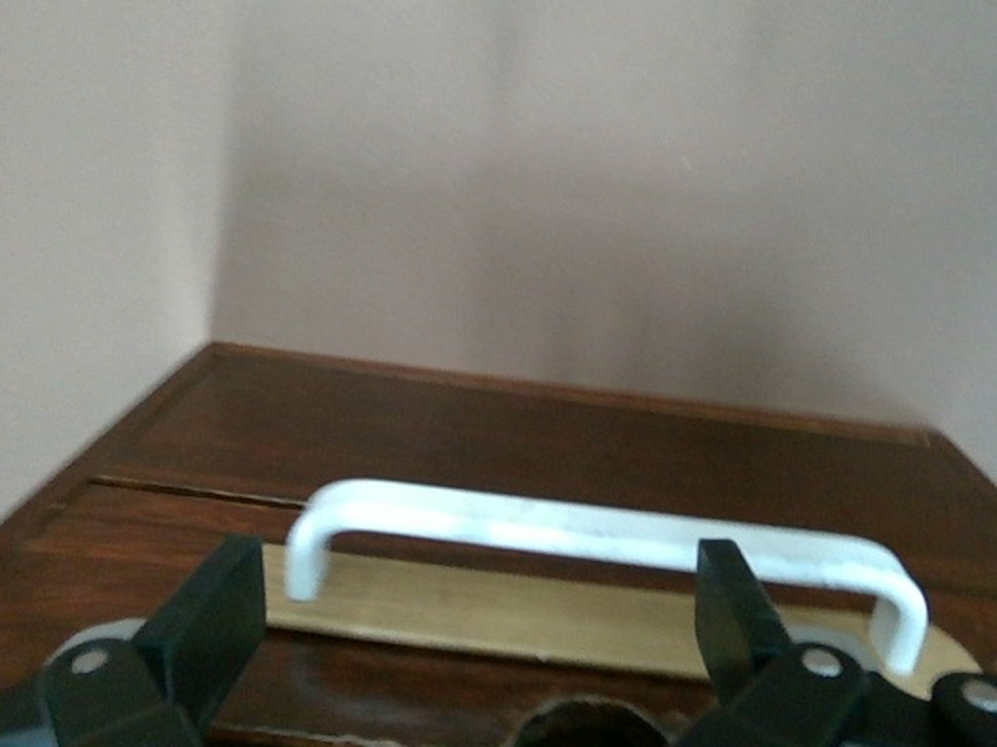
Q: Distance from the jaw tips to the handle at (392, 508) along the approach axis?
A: 2.0 cm
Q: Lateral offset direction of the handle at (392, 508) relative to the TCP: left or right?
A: left
